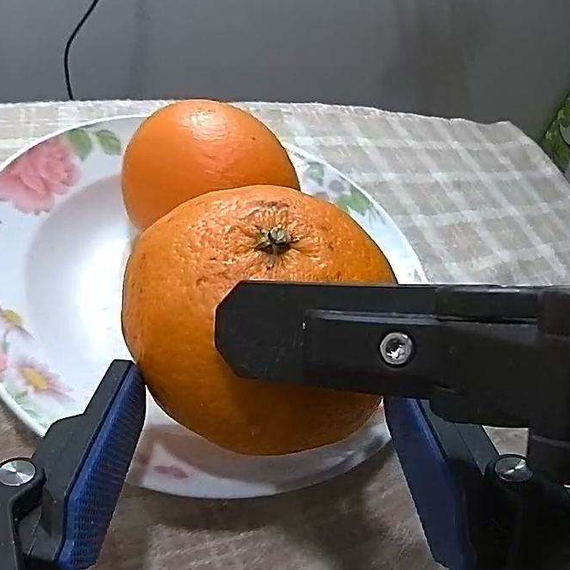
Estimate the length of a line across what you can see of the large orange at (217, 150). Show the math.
Physical size: about 6.0 cm
Endpoints: (121, 176), (274, 135)
Size in the image = sqrt((274 - 121)^2 + (176 - 135)^2) = 158 px
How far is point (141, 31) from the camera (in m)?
0.464
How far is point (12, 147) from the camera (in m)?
0.250
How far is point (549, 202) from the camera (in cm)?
37.6
